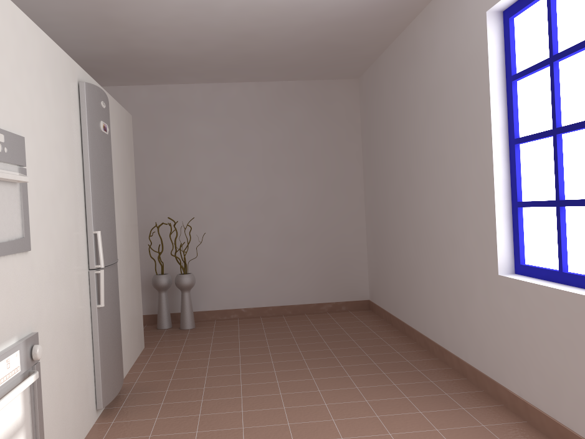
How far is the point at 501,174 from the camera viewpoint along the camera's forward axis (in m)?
3.02

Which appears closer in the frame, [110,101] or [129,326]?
[110,101]

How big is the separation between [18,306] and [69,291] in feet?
2.11

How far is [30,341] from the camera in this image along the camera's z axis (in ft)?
6.93

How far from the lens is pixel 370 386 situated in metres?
3.45

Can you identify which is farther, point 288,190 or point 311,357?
point 288,190

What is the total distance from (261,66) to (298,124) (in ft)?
2.87

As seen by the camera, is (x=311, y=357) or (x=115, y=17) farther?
(x=311, y=357)

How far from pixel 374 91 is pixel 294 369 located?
2843mm

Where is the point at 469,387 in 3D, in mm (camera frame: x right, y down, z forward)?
(1066, 1010, 3348)

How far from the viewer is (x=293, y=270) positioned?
5.93m

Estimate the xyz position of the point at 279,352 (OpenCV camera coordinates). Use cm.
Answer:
(-10, 105, 436)

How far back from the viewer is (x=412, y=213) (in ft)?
14.5

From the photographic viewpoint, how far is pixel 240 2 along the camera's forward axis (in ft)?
11.8

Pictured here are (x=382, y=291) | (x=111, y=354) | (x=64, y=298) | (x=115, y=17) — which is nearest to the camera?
(x=64, y=298)

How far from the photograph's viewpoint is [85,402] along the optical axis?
2.89 m

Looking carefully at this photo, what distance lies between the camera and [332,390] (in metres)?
3.40

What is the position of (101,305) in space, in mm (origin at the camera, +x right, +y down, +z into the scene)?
(-1070, 483, 3089)

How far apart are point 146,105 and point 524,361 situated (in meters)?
4.42

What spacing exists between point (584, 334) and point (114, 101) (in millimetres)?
3324

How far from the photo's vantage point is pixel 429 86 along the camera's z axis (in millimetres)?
3900

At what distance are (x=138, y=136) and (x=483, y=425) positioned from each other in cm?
435

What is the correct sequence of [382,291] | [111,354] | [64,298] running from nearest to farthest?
[64,298]
[111,354]
[382,291]
